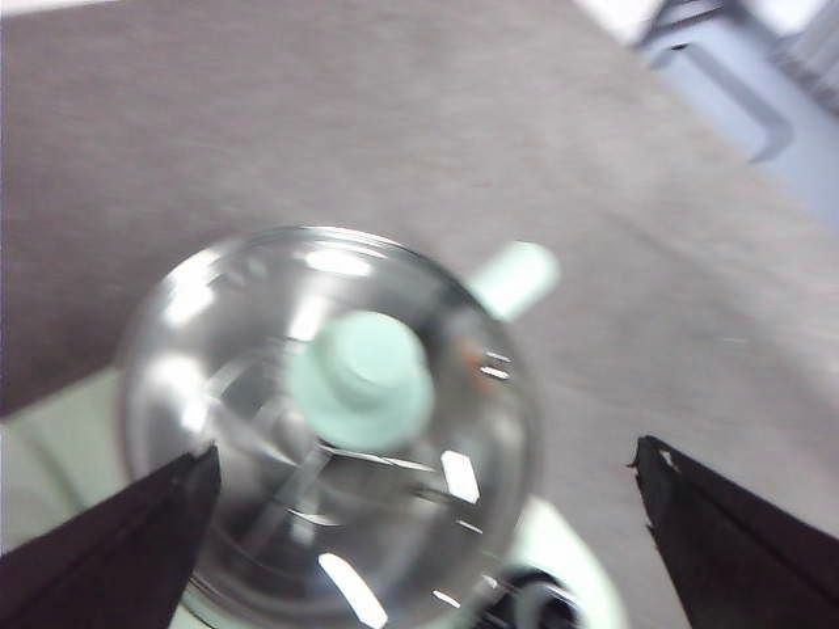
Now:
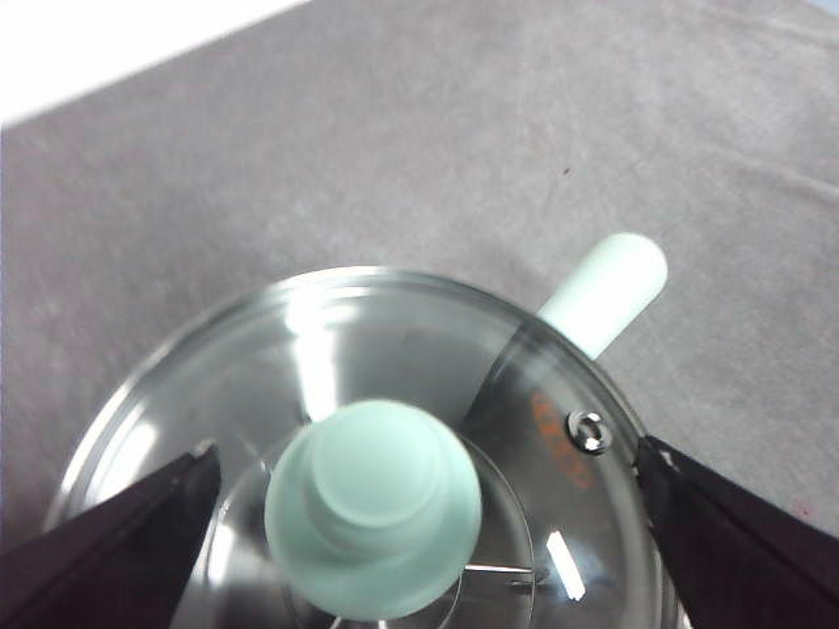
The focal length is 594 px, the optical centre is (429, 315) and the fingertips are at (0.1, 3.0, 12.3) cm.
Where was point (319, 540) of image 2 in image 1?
[329, 398]
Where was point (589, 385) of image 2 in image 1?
[499, 339]
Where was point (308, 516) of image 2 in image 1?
[326, 381]
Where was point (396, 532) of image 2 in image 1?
[390, 393]
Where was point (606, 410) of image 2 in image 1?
[511, 357]
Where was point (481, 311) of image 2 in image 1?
[428, 277]
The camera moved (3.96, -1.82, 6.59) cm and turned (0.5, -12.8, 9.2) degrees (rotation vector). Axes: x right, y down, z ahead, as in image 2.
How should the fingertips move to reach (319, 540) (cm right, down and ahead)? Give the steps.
In image 1: (329, 398)
Lens distortion: small
Corrected for the turn = (329, 398) rotated by (-0.5, 12.8, -9.2) degrees = (477, 407)
Disparity in x = 477 − 319 = 158 px
Pixels from centre = 477 − 429 = 48 px
Depth = (focal length × move right − pixels from centre × move ahead) / disparity = (594 × 3.96 − 48 × 6.59) / 158 = (2352.24 − 316.32) / 158 = 2035.92 / 158 = 12.9 cm
Right of the camera = (x − centre x) × depth / focal length = (319 − 429) × 12.9 / 594 = -2.4 cm
Down from the camera = (y − centre y) × depth / focal length = (540 − 315) × 12.9 / 594 = 4.9 cm
Offset = (right, down, depth) − fingertips = (-2.4, 4.9, 12.9) − (0.1, 3.0, 12.3) = (-2.5, 1.9, 0.6) cm
Between the fingers? no
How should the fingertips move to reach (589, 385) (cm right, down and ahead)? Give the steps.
In image 1: (499, 339)
Lens distortion: small
Corrected for the turn = (499, 339) rotated by (-0.5, 12.8, -9.2) degrees = (643, 322)
Disparity in y = 322 − 385 = -63 px
Pixels from centre = 322 − 315 = 7 px
Depth = (focal length × move down − pixels from centre × move ahead) / disparity = (594 × (-1.82) − 7 × 6.59) / (-63) = (-1081.08 − 46.13) / (-63) = -1127.21 / (-63) = 17.9 cm
Right of the camera = (x − centre x) × depth / focal length = (589 − 429) × 17.9 / 594 = 4.8 cm
Down from the camera = (y − centre y) × depth / focal length = (385 − 315) × 17.9 / 594 = 2.1 cm
Offset = (right, down, depth) − fingertips = (4.8, 2.1, 17.9) − (0.1, 3.0, 12.3) = (4.7, -0.9, 5.6) cm
Between the fingers? no
